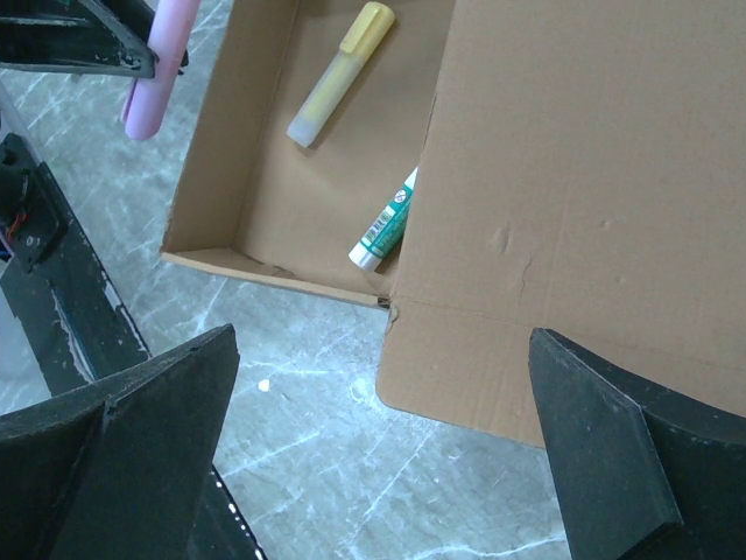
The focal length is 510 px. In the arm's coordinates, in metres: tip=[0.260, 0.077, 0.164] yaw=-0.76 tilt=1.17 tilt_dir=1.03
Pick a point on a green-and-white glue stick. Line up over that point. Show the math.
Green-and-white glue stick: pixel (384, 233)
Where the gripper would land: (483, 362)
Error right in the picture ~ -0.077 m
Error up in the picture ~ 0.085 m
Picture right, in the arm's axes = (cos(yaw), sin(yaw)) = (cos(-0.76), sin(-0.76)) = (0.725, -0.689)
Picture up, in the arm's axes = (-sin(yaw), cos(yaw)) = (0.689, 0.725)
Move = error right * picture right + error up * picture up = -0.077 * (0.725, -0.689) + 0.085 * (0.689, 0.725) = (0.003, 0.115) m
Target = tip + move = (0.260, 0.077) + (0.003, 0.115) = (0.263, 0.192) m
Length of the move = sqrt(0.003**2 + 0.115**2) = 0.115 m
Lined up to begin with (within 0.02 m)? 0.115 >= 0.02, so no
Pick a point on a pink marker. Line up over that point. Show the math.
Pink marker: pixel (147, 102)
Where the gripper would land: (483, 362)
Error right in the picture ~ -0.169 m
Error up in the picture ~ 0.144 m
Picture right, in the arm's axes = (cos(yaw), sin(yaw)) = (cos(-0.76), sin(-0.76)) = (0.725, -0.689)
Picture up, in the arm's axes = (-sin(yaw), cos(yaw)) = (0.689, 0.725)
Move = error right * picture right + error up * picture up = -0.169 * (0.725, -0.689) + 0.144 * (0.689, 0.725) = (-0.023, 0.221) m
Target = tip + move = (0.260, 0.077) + (-0.023, 0.221) = (0.237, 0.298) m
Length of the move = sqrt((-0.023)**2 + 0.221**2) = 0.222 m
Lined up to begin with (within 0.02 m)? 0.222 >= 0.02, so no
